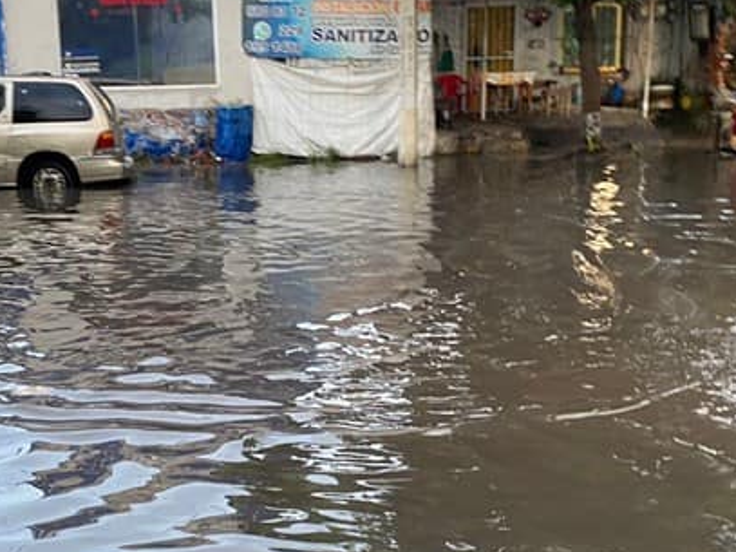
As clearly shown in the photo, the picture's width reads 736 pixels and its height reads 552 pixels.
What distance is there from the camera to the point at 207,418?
5735 mm

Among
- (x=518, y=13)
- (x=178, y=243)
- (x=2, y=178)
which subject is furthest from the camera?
(x=518, y=13)

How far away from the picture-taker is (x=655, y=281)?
8.96 metres

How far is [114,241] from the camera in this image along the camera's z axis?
437 inches

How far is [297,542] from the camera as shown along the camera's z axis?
14.2 feet

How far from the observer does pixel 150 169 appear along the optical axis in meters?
18.0

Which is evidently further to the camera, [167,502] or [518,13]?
[518,13]

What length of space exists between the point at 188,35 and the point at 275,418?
559 inches

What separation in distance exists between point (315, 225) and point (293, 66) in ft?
24.0

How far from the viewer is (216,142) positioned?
61.9ft

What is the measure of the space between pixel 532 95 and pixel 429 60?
5.05 metres

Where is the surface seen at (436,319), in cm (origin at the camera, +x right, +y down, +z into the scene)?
(48, 31, 781)

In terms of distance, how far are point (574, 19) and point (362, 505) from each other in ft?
65.5

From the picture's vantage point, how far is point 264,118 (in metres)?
18.8

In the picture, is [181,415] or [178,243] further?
[178,243]

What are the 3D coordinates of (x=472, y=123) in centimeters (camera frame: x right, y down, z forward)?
(201, -292, 2159)

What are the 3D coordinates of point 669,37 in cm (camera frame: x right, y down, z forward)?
(635, -503, 2397)

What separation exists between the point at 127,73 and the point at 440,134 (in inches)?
222

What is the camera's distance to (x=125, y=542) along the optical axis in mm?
4280

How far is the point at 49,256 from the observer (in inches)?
405

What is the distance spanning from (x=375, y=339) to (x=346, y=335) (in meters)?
0.23

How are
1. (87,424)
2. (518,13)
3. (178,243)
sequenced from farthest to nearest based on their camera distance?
1. (518,13)
2. (178,243)
3. (87,424)

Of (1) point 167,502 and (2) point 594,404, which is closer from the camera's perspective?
(1) point 167,502
